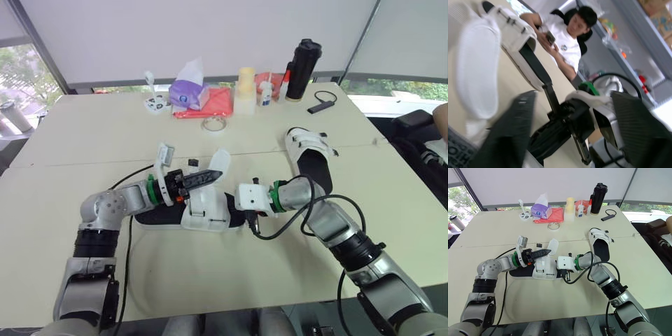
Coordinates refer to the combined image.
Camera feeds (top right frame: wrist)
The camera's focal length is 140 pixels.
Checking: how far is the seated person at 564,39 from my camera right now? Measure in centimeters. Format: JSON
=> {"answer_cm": 115}
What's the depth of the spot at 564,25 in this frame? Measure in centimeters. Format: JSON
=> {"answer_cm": 117}
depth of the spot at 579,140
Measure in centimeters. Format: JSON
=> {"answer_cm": 17}
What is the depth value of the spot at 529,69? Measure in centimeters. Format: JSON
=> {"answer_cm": 33}
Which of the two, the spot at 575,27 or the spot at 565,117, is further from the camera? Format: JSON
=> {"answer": "spot at 575,27"}
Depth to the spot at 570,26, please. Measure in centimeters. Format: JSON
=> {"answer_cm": 114}
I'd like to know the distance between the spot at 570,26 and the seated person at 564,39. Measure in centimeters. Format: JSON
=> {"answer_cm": 12}
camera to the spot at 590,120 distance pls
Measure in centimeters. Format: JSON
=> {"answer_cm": 18}
